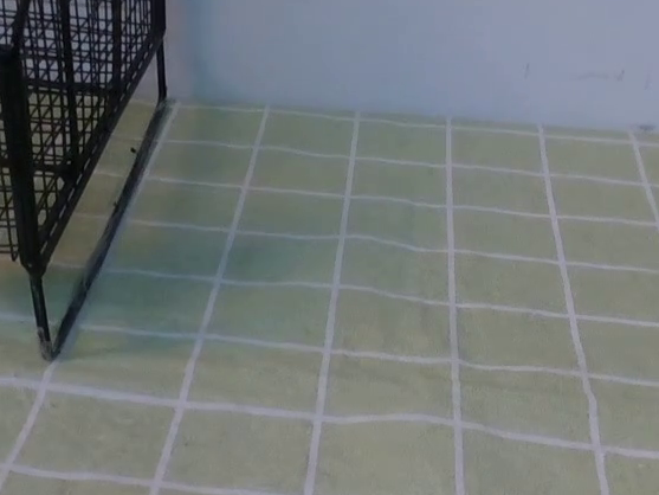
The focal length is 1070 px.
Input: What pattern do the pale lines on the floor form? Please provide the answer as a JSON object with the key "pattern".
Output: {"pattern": "grid"}
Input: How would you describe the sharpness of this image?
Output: Somewhat soft and slightly blurry.
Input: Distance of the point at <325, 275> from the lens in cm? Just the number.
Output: 46.3
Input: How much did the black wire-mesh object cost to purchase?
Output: The price of the black wire-mesh object cannot be determined from the photo.
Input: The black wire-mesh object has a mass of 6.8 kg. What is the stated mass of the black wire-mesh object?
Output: 6.8 kg
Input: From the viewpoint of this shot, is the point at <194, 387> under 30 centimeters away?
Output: Nope.
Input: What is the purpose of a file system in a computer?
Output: A file system organises how data is stored and retrieved on a storage device.
